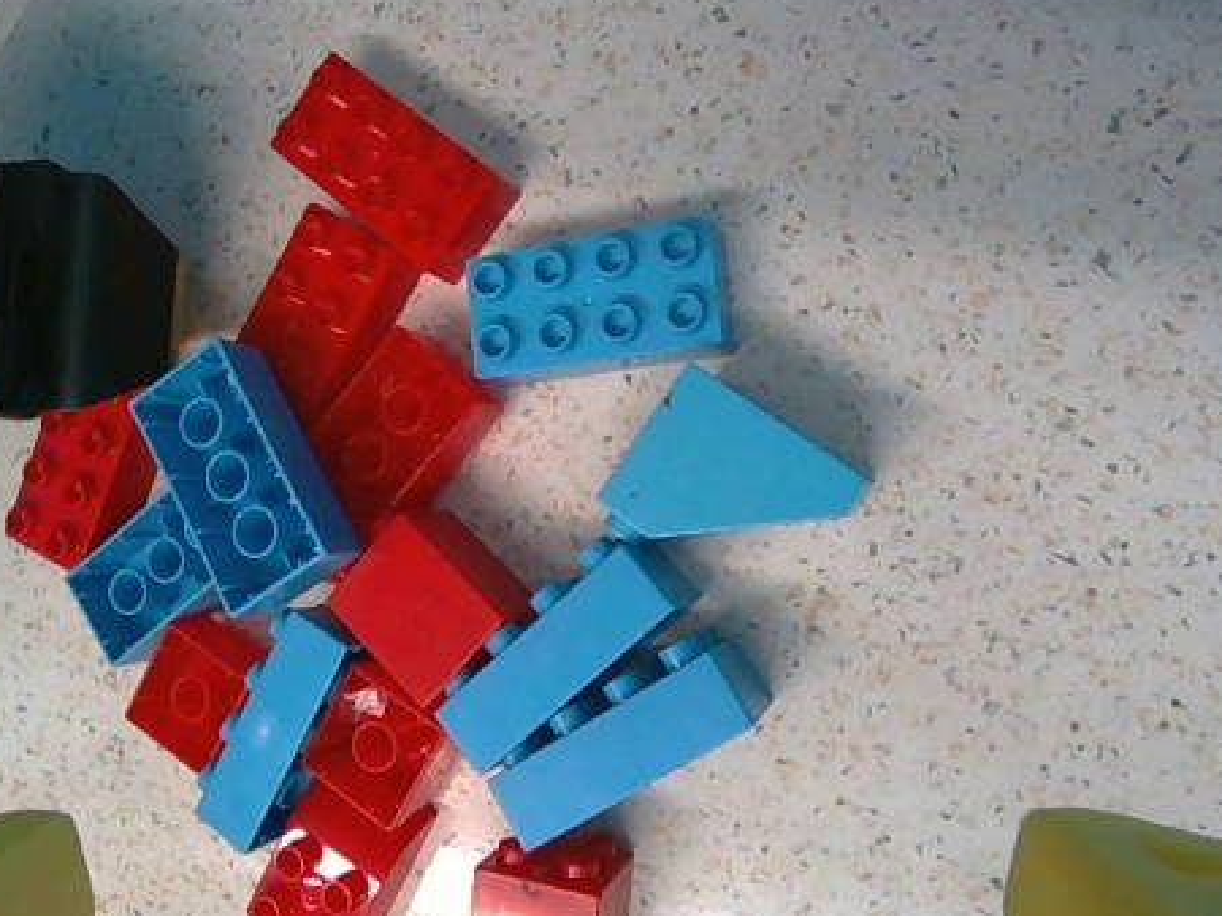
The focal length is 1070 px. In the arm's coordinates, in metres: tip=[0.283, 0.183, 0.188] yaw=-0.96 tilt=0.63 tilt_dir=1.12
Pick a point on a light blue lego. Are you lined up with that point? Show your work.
Light blue lego: pixel (629, 592)
Spot straight below the gripper: (786, 663)
Error right in the picture: about -0.031 m
Error up in the picture: about 0.018 m
Picture right, in the arm's axes = (cos(yaw), sin(yaw)) = (cos(-0.96), sin(-0.96)) = (0.574, -0.819)
Picture up, in the arm's axes = (-sin(yaw), cos(yaw)) = (0.819, 0.574)
Move = error right * picture right + error up * picture up = -0.031 * (0.574, -0.819) + 0.018 * (0.819, 0.574) = (-0.003, 0.036) m
New position = tip + move = (0.283, 0.183) + (-0.003, 0.036) = (0.280, 0.219) m
Distance to move = sqrt((-0.003)^2 + 0.036^2) = 0.036 m
Lined up (within 0.02 m)? 0.036 >= 0.02, so no
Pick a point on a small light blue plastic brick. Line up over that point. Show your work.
Small light blue plastic brick: pixel (624, 296)
Spot straight below the gripper: (786, 663)
Error right in the picture: about -0.034 m
Error up in the picture: about 0.090 m
Picture right, in the arm's axes = (cos(yaw), sin(yaw)) = (cos(-0.96), sin(-0.96)) = (0.574, -0.819)
Picture up, in the arm's axes = (-sin(yaw), cos(yaw)) = (0.819, 0.574)
Move = error right * picture right + error up * picture up = -0.034 * (0.574, -0.819) + 0.090 * (0.819, 0.574) = (0.054, 0.080) m
New position = tip + move = (0.283, 0.183) + (0.054, 0.080) = (0.337, 0.263) m
Distance to move = sqrt(0.054^2 + 0.080^2) = 0.097 m
Lined up before the move (within 0.02 m)? 0.097 >= 0.02, so no
